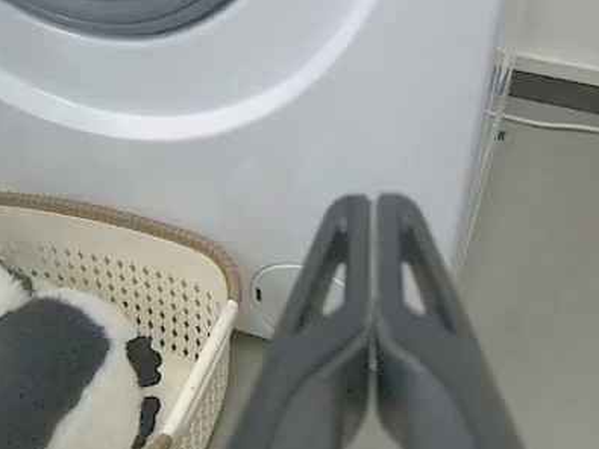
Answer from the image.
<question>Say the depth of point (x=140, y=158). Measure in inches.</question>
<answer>~23.5 in</answer>
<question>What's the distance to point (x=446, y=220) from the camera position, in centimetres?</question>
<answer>~52.0 cm</answer>
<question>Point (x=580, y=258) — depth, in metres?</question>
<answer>~0.820 m</answer>
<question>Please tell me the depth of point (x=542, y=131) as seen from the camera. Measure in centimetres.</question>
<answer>~99.3 cm</answer>
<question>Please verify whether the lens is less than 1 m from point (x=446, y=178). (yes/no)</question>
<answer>yes</answer>
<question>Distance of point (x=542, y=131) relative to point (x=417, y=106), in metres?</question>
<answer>~0.587 m</answer>
